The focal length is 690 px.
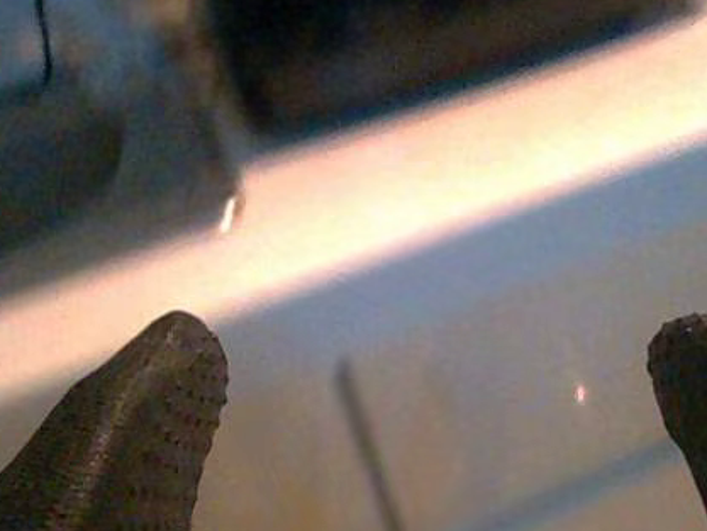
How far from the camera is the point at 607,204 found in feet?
0.808

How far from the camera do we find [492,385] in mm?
274

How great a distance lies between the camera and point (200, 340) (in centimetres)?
9.6

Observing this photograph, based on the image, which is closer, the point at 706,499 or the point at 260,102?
the point at 706,499

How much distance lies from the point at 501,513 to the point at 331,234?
165mm

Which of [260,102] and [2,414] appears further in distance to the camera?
[260,102]

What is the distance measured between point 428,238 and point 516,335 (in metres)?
0.060

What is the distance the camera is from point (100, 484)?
65 mm

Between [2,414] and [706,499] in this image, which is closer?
[706,499]

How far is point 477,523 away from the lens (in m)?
0.319

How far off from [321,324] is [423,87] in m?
0.171

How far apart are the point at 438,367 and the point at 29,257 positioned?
0.175 m

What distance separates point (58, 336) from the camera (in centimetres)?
23.7

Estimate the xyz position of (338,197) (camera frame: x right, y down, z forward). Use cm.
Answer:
(-0.6, -2.7, 28.2)

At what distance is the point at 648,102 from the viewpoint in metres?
0.293

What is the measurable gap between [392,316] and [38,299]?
13.4cm

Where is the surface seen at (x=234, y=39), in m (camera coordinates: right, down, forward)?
(-0.055, -0.104, 0.327)

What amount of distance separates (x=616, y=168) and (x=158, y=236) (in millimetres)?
180

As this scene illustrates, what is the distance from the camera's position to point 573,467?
32.0cm

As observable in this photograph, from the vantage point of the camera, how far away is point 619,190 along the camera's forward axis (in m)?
0.246

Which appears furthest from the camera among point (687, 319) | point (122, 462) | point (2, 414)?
point (2, 414)

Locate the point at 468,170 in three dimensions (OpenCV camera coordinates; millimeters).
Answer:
(46, -38, 275)

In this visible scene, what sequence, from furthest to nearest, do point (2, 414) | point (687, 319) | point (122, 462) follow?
point (2, 414) → point (687, 319) → point (122, 462)
